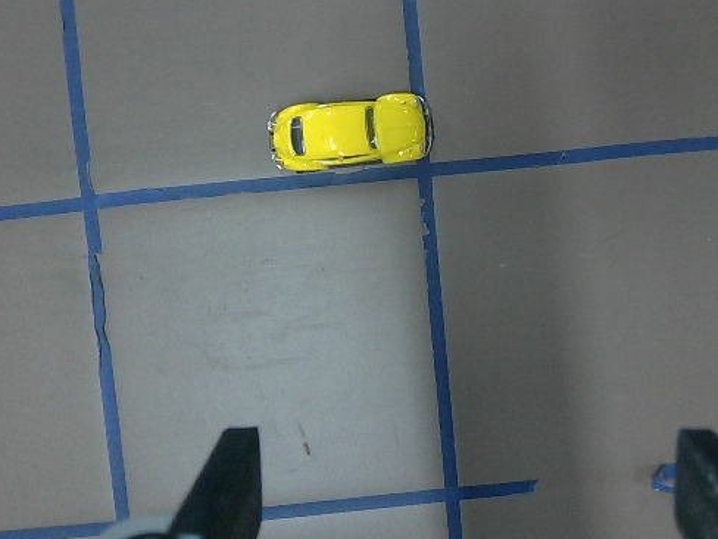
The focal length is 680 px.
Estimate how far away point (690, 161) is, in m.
0.499
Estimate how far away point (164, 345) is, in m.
0.495
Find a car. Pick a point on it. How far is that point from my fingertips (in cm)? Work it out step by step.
Where the fingertips would meet: pixel (463, 444), depth ≈ 16.0 cm
Car: pixel (384, 130), depth ≈ 46.1 cm
Ahead = object depth − fingertip depth = 46.1 − 16.0 = 30.1 cm
Right of the fingertips ≈ -3.0 cm
Down from the fingertips ≈ -10.4 cm
Distance = √(ahead² + right² + down²) = √(30.1² + (-3.0)² + (-10.4)²) = 32.0 cm
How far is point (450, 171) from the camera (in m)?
0.496
